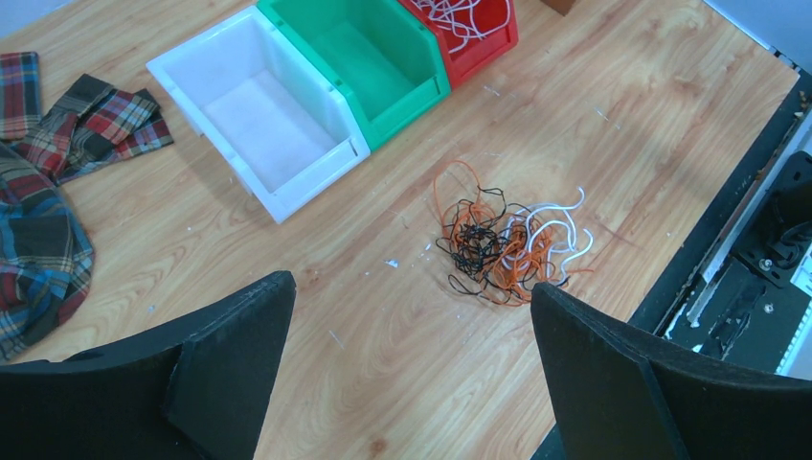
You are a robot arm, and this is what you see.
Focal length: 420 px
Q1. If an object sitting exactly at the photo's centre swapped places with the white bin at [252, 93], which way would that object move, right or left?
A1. left

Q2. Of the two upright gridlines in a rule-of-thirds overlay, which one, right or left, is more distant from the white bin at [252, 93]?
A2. right

